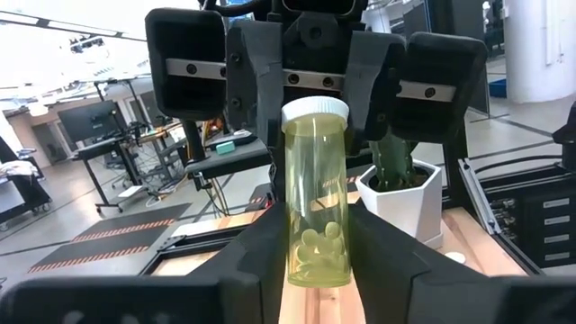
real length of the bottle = 6.2 cm
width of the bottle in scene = 2.1 cm
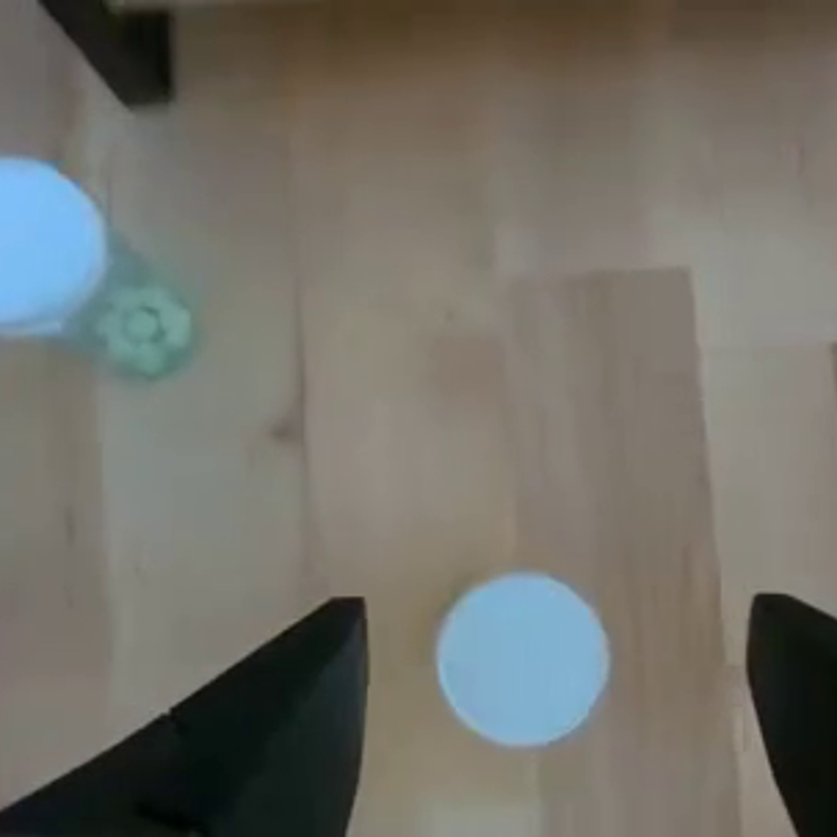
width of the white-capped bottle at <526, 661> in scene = 2.7 cm
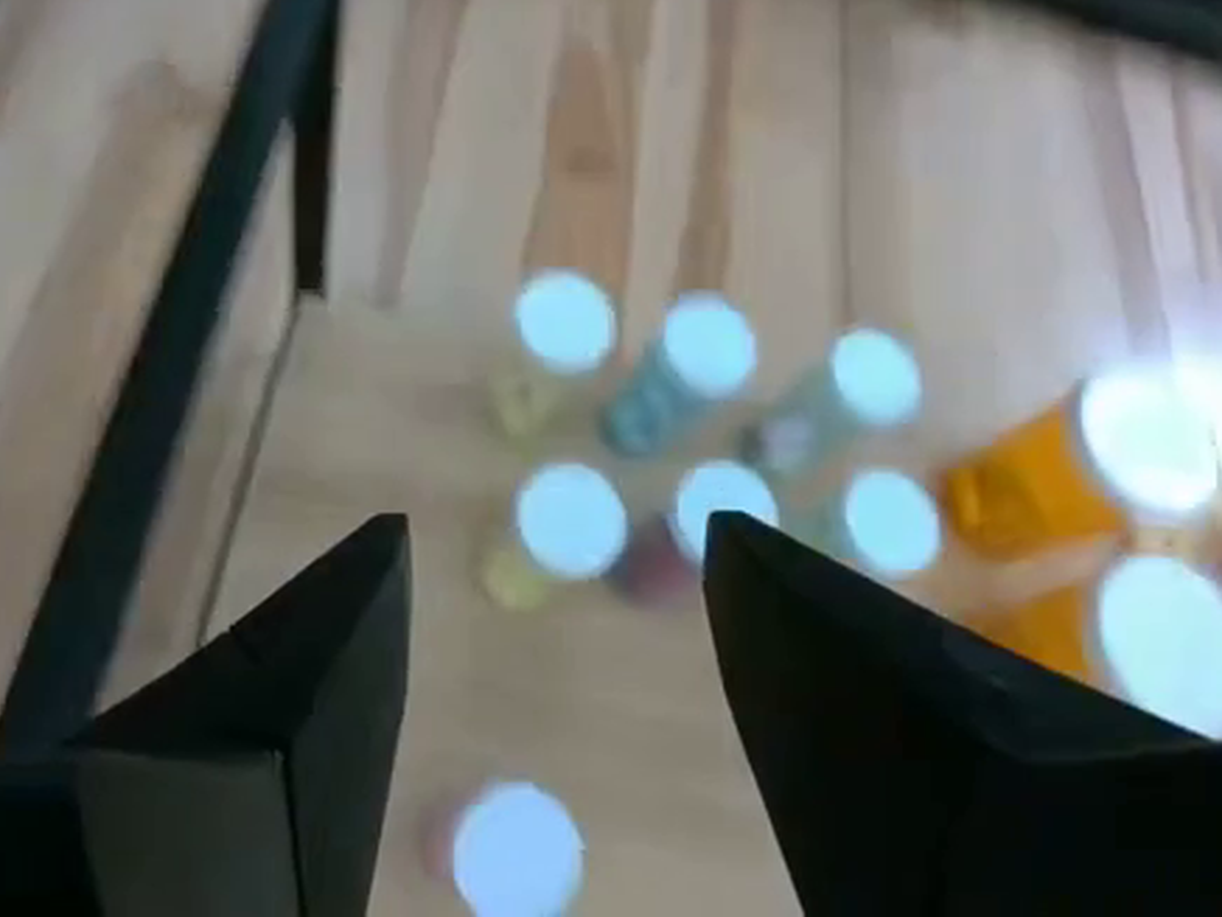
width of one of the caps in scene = 2.7 cm
